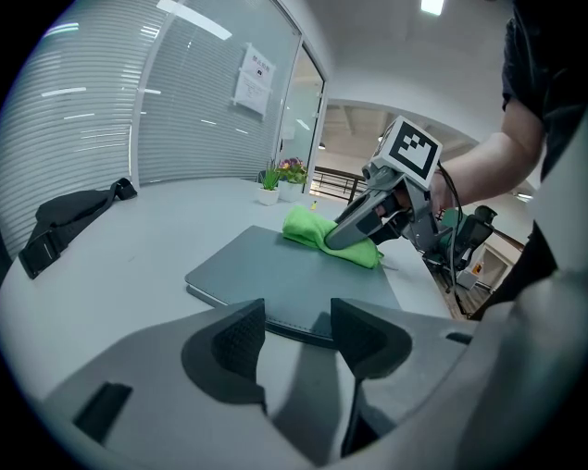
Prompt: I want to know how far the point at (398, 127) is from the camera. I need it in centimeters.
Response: 10.8 centimeters or so.

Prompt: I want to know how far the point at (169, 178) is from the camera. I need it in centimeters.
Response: 54.0 centimeters or so.

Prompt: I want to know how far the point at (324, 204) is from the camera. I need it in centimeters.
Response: 55.0 centimeters or so.

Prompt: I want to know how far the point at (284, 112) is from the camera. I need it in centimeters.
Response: 104.0 centimeters or so.

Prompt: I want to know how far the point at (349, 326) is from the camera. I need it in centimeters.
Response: 9.2 centimeters or so.

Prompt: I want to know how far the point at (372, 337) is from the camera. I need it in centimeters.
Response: 6.8 centimeters or so.

